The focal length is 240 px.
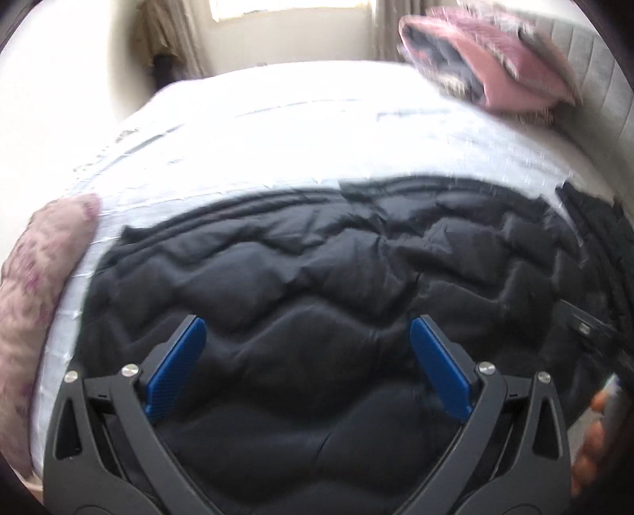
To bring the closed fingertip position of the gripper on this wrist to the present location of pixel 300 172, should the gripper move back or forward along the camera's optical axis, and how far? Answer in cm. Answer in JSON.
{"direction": "forward", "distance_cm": 22.2}

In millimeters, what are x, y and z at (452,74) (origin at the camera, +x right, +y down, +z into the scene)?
(573, -690, 645)

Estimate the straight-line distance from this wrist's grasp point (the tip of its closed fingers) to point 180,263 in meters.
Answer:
0.135

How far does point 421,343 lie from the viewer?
9.8 centimetres

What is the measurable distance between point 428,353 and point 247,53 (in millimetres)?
2532

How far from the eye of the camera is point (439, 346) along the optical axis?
3.22 inches

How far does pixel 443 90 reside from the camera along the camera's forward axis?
2.288 feet

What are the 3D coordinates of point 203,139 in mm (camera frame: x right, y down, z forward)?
(-232, -246, 471)

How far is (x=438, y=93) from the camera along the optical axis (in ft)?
2.176

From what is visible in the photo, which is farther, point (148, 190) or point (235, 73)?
point (235, 73)

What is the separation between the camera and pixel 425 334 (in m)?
0.096

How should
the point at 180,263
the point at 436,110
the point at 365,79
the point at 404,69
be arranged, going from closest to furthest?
the point at 180,263 < the point at 436,110 < the point at 365,79 < the point at 404,69

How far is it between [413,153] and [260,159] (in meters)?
0.272

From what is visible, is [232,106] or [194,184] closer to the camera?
[194,184]

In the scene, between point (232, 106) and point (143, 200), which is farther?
point (232, 106)

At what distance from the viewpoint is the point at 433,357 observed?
85 mm

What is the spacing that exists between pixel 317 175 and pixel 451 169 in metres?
0.240

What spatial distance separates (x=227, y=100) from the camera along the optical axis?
0.660 metres

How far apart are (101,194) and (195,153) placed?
0.811 ft

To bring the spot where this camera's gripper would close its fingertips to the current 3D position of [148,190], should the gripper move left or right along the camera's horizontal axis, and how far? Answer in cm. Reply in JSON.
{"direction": "left", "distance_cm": 28.7}

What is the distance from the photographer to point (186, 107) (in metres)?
0.688

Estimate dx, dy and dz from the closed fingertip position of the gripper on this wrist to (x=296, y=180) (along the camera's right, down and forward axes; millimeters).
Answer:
(-15, -135, 210)

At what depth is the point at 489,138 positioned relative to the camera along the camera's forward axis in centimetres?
44.1

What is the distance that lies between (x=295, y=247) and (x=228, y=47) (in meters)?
2.446

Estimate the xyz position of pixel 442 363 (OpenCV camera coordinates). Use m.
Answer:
(0.052, 0.043, 0.075)

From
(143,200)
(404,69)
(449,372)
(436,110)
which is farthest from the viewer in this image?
(404,69)

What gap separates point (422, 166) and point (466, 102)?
1.943 ft
